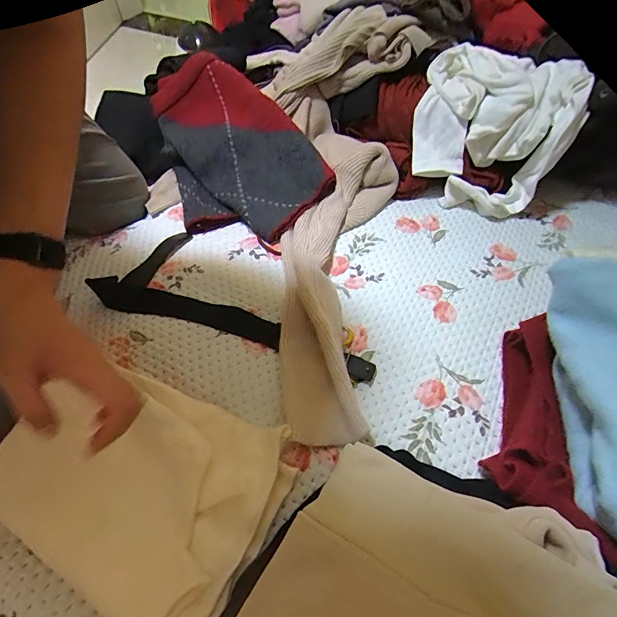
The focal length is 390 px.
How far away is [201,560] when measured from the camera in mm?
354

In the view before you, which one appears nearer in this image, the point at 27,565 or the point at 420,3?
the point at 27,565

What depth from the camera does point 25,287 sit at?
0.330 meters

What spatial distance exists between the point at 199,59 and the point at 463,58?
0.484m

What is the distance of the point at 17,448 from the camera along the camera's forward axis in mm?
372

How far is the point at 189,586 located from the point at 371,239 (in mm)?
498

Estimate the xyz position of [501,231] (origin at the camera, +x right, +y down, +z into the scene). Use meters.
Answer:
(0.318, -0.127, 0.648)

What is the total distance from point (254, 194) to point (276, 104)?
0.197 metres

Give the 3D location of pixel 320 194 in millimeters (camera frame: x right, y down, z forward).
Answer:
(20, -186, 639)

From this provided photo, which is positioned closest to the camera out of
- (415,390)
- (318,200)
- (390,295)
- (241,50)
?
(415,390)

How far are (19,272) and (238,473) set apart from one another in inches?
10.70

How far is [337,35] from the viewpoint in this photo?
714 millimetres

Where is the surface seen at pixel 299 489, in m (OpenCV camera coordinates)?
(-0.009, 0.192, 0.416)

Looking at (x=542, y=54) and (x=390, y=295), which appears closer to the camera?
(x=390, y=295)

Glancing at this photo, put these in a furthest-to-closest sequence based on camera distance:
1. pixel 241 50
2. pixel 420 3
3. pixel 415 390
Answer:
pixel 241 50
pixel 420 3
pixel 415 390

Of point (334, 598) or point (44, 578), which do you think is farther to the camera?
point (44, 578)

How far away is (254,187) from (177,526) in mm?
491

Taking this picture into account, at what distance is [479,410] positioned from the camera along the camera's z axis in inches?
17.94

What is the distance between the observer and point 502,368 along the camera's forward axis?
48.8 cm

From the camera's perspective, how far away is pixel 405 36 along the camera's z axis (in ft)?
2.275

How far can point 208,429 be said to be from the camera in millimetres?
428

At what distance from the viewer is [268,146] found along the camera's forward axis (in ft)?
2.221
